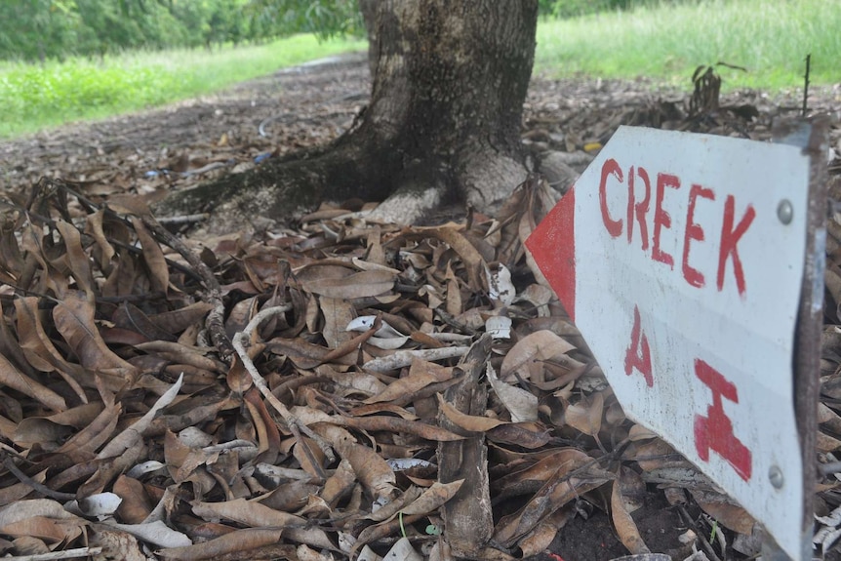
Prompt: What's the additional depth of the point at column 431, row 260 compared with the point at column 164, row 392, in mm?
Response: 261 millimetres

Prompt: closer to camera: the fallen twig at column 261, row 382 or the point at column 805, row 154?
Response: The point at column 805, row 154

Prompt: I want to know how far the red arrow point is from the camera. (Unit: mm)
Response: 1071 millimetres

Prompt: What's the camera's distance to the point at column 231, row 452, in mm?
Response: 1088 millimetres

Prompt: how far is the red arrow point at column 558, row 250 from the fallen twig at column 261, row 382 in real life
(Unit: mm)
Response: 385 millimetres

